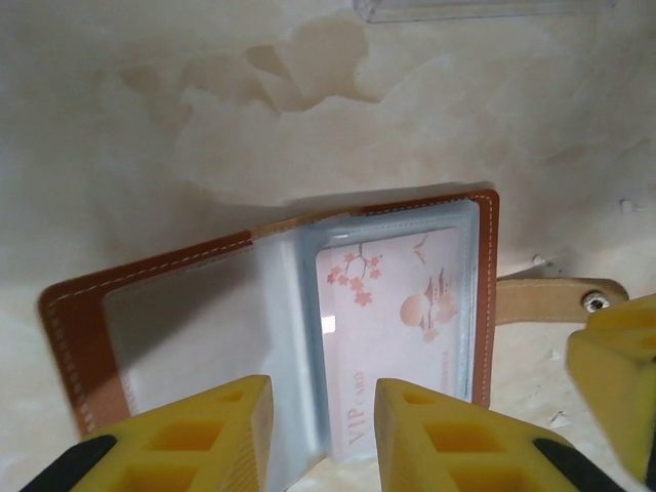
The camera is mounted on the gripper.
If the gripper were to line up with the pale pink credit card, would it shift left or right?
right
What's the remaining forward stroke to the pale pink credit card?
52 mm
